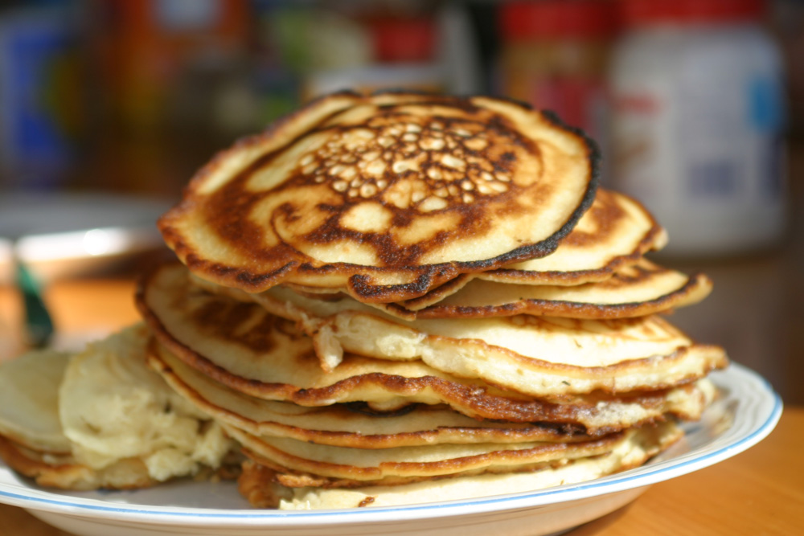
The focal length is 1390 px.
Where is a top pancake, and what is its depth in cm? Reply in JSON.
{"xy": [385, 194], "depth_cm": 39.9}
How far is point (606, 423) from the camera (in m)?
0.389
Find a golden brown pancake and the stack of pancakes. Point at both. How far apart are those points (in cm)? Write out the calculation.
Golden brown pancake: at (358, 378), depth ≈ 37.7 cm
Stack of pancakes: at (422, 304), depth ≈ 36.9 cm
Difference in the image plane ≈ 2.6 cm
Depth difference = 37.7 - 36.9 = 0.8 cm
Total distance = sqrt(difference in the image plane^2 + depth difference^2) = sqrt(2.6^2 + 0.8^2) = 2.7 cm
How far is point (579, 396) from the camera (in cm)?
39.0
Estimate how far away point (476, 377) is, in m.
0.381
